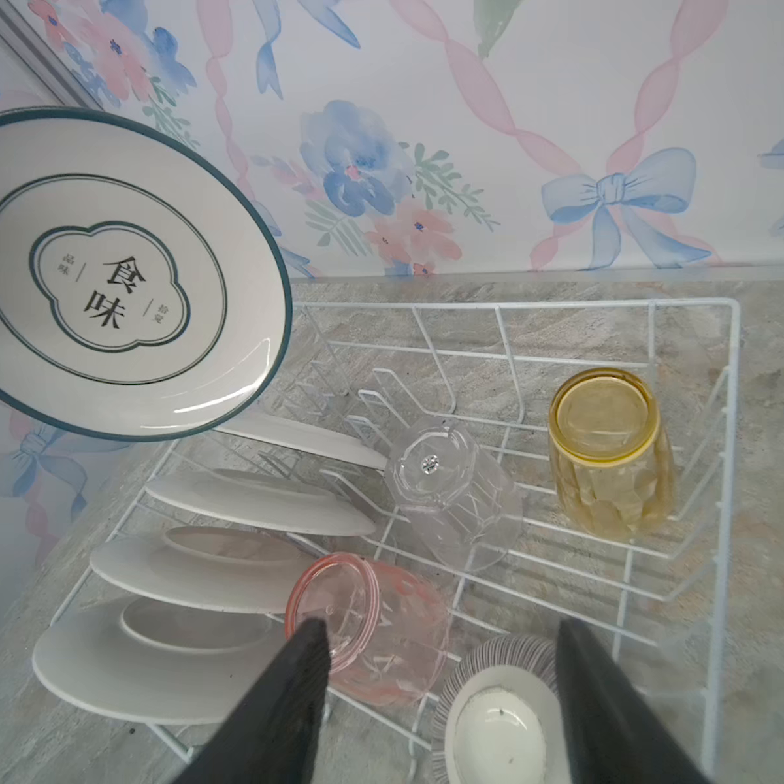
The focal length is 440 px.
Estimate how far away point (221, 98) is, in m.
0.541
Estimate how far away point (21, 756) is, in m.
0.432
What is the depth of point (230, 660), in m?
0.282
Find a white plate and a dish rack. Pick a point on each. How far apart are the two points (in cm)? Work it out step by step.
White plate: pixel (97, 279), depth ≈ 24.3 cm
Dish rack: pixel (555, 573), depth ≈ 33.1 cm
Gap across the image ≈ 33.3 cm
Depth gap = 33.1 − 24.3 = 8.8 cm
Distance = √(gap across the image² + depth gap²) = √(33.3² + 8.8²) = 34.4 cm
